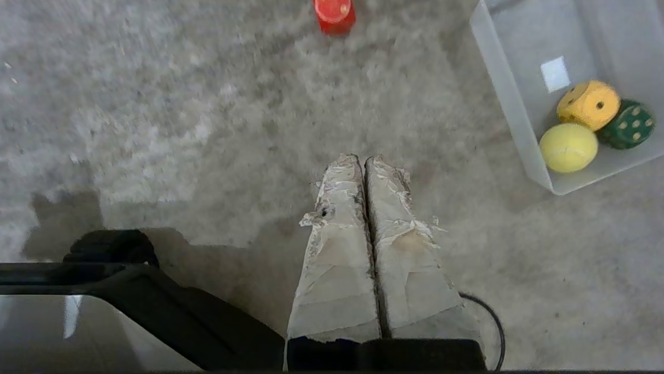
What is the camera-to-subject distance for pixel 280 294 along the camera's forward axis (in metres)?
0.554

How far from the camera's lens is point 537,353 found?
54.6 cm

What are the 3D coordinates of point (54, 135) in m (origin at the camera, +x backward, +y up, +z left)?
(-0.542, 0.078, 0.420)

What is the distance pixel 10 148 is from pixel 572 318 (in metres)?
0.894

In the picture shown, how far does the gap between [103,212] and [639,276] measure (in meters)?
0.812

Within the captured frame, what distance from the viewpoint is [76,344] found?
30.6 centimetres

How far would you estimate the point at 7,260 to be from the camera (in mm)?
571

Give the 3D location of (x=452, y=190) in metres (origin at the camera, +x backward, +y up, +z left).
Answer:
(-0.520, -0.005, -0.174)

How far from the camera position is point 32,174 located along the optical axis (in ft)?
1.808

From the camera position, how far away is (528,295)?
0.534 metres

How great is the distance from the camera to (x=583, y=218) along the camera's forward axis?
517 millimetres

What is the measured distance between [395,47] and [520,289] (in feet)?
1.310

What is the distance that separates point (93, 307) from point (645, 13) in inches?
25.94

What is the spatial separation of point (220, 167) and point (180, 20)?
21.5 cm

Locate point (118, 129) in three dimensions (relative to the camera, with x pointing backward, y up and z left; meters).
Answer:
(-0.535, 0.086, 0.318)

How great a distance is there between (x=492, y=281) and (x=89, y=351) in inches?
19.86

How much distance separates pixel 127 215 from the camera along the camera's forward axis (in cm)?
55.2

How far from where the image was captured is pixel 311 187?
533 millimetres
